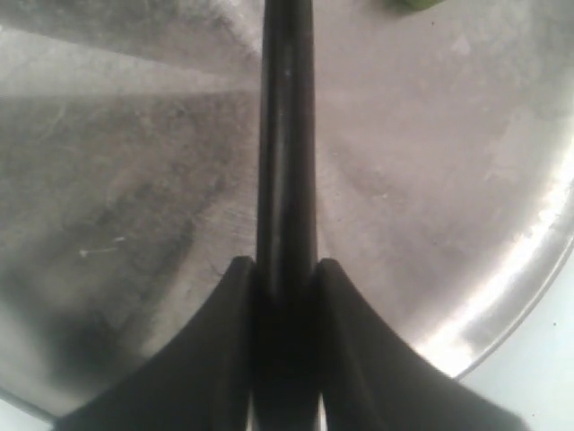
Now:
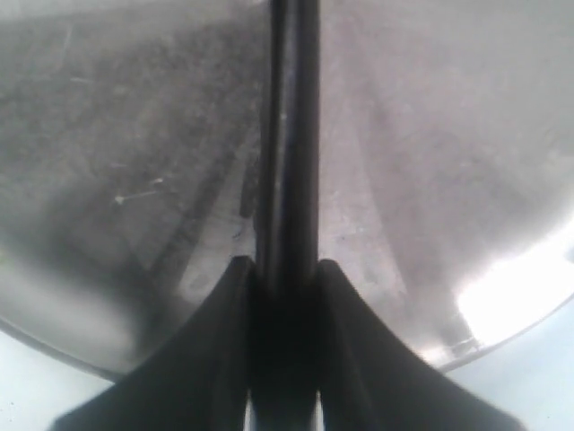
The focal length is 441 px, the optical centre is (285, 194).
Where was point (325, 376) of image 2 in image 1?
on the gripper
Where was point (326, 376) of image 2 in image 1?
on the gripper
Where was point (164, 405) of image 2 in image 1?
on the gripper
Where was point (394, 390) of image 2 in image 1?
on the gripper
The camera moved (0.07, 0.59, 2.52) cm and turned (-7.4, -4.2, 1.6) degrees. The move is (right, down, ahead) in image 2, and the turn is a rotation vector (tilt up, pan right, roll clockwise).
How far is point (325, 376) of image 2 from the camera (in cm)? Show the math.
Match in image 1: it moves with the camera, so can't triangulate
Depth ~ 7.3 cm
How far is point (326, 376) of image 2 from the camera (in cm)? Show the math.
Match in image 1: it moves with the camera, so can't triangulate
Depth ~ 7.3 cm
